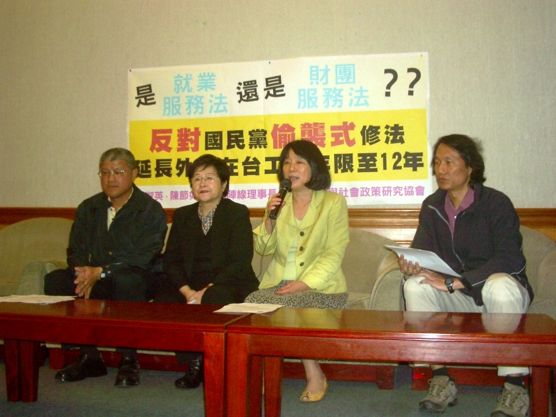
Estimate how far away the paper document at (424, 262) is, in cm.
282.0
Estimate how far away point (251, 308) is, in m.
2.615
